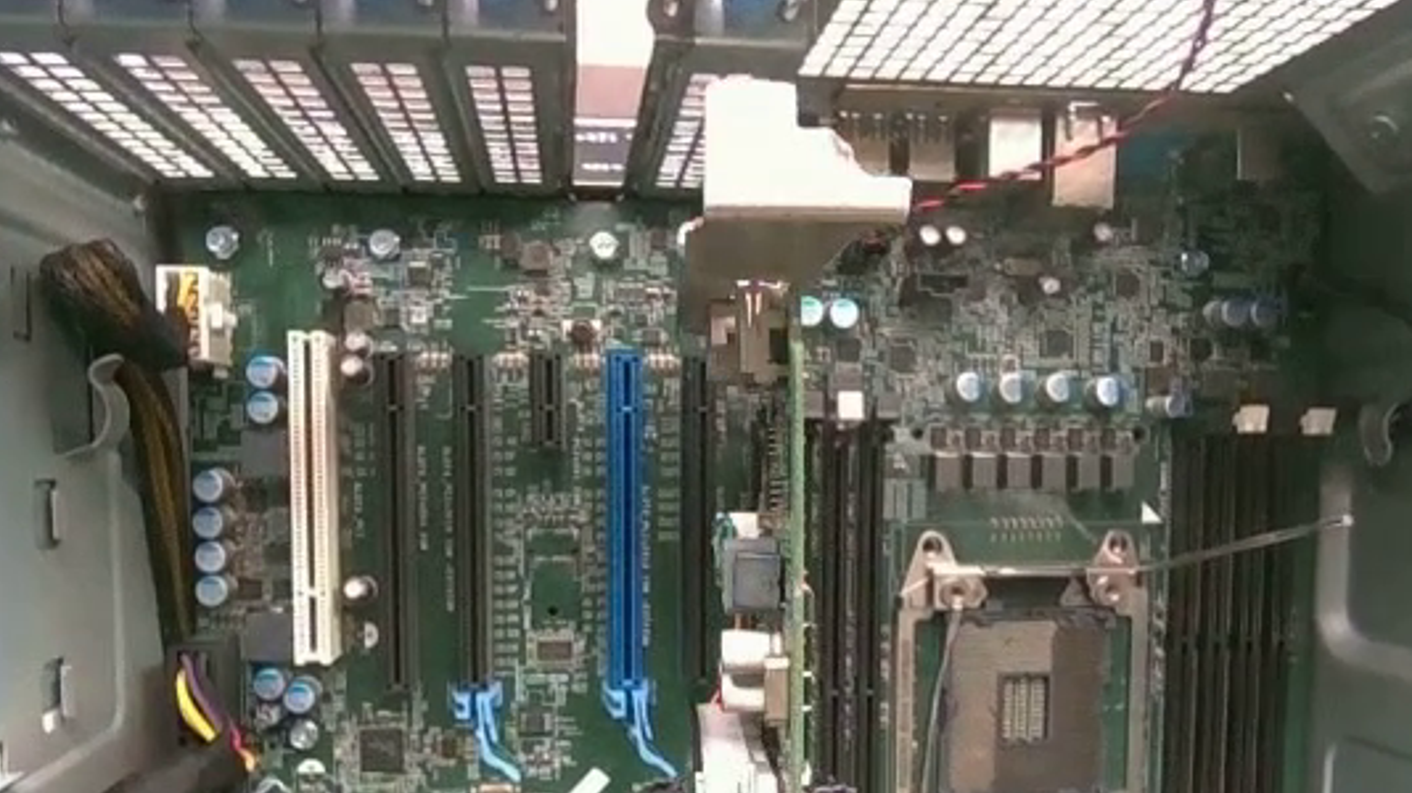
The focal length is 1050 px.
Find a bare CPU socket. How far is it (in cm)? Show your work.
Pixel: (1019, 696)
Opposite edges: (942, 711), (1098, 711)
Span in pixels = 1098 - 942 = 156 px
Real span: about 4.8 cm
Distance from the camera = focal length * real span / span in pixels = 1050 * 4.8 / 156 = 32.3 cm
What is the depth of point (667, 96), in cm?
20.2
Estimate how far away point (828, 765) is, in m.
0.295
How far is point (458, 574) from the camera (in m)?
0.284
